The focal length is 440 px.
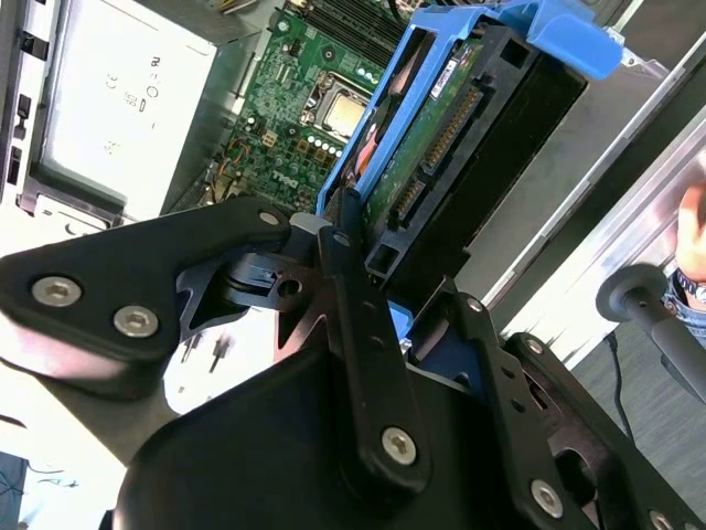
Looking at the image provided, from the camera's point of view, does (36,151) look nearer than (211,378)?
Yes

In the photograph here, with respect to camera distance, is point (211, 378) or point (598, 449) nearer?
point (598, 449)

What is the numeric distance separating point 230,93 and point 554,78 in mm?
320

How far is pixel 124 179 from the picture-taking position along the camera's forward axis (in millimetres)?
281

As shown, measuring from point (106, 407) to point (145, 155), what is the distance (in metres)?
0.245

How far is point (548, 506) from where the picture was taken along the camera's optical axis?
0.222 ft

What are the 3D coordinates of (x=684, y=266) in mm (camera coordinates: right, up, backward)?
(379, -5, -492)

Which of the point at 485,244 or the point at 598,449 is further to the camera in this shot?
the point at 485,244

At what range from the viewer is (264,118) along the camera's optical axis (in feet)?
1.305

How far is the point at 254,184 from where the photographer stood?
42.8 centimetres

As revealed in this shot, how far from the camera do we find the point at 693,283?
50.4 centimetres

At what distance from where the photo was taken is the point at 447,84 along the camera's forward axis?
0.453ft

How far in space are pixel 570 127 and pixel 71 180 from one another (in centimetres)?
36.9

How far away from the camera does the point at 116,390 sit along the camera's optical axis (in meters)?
0.066

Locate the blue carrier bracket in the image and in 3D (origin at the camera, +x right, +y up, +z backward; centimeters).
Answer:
(562, 32), at (5.1, 5.6, -10.5)

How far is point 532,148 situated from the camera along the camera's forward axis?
0.419 ft

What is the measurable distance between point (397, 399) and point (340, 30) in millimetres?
359

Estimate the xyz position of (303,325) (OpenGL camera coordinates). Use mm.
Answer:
(-12, -15, -105)
